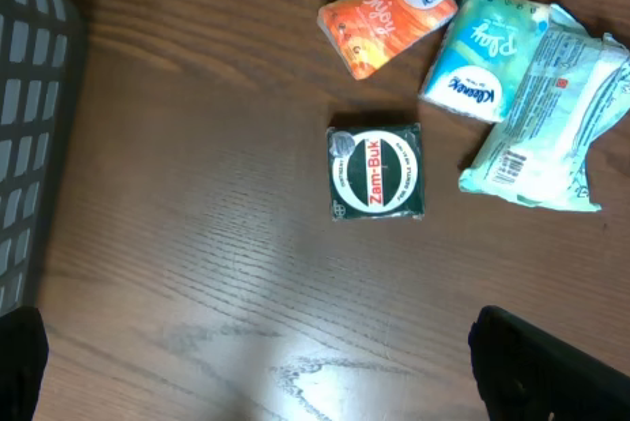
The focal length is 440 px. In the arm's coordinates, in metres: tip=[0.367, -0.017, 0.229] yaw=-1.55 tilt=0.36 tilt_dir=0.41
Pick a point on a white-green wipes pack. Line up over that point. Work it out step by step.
White-green wipes pack: pixel (587, 79)
Spot straight below the gripper: (300, 183)
Gap right in the picture ≈ 0.168 m
Gap up in the picture ≈ 0.071 m
Picture right, in the arm's axes = (cos(yaw), sin(yaw)) = (cos(-1.55), sin(-1.55)) = (0.021, -1.000)
Picture up, in the arm's axes = (-sin(yaw), cos(yaw)) = (1.000, 0.021)
Move = gap right × picture right + gap up × picture up = 0.168 × (0.021, -1.000) + 0.071 × (1.000, 0.021) = (0.075, -0.167) m
Target = tip + move = (0.367, -0.017) + (0.075, -0.167) = (0.442, -0.184) m
Length of the move = √(0.075² + (-0.167)²) = 0.183 m
Lined up before moving (within 0.02 m)? 0.183 ≥ 0.02, so no
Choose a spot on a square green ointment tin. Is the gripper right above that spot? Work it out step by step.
Square green ointment tin: pixel (376, 154)
Spot straight below the gripper: (300, 183)
Gap right in the picture ≈ 0.051 m
Gap up in the picture ≈ 0.024 m
Picture right, in the arm's axes = (cos(yaw), sin(yaw)) = (cos(-1.55), sin(-1.55)) = (0.021, -1.000)
Picture up, in the arm's axes = (-sin(yaw), cos(yaw)) = (1.000, 0.021)
Move = gap right × picture right + gap up × picture up = 0.051 × (0.021, -1.000) + 0.024 × (1.000, 0.021) = (0.025, -0.050) m
Target = tip + move = (0.367, -0.017) + (0.025, -0.050) = (0.392, -0.067) m
Length of the move = √(0.025² + (-0.050)²) = 0.056 m
Lined up (within 0.02 m)? 0.056 ≥ 0.02, so no
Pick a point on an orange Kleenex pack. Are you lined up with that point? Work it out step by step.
Orange Kleenex pack: pixel (400, 4)
Spot straight below the gripper: (300, 183)
Gap right in the picture ≈ 0.060 m
Gap up in the picture ≈ 0.117 m
Picture right, in the arm's axes = (cos(yaw), sin(yaw)) = (cos(-1.55), sin(-1.55)) = (0.021, -1.000)
Picture up, in the arm's axes = (-sin(yaw), cos(yaw)) = (1.000, 0.021)
Move = gap right × picture right + gap up × picture up = 0.060 × (0.021, -1.000) + 0.117 × (1.000, 0.021) = (0.118, -0.058) m
Target = tip + move = (0.367, -0.017) + (0.118, -0.058) = (0.485, -0.075) m
Length of the move = √(0.118² + (-0.058)²) = 0.131 m
Lined up (within 0.02 m)? 0.131 ≥ 0.02, so no
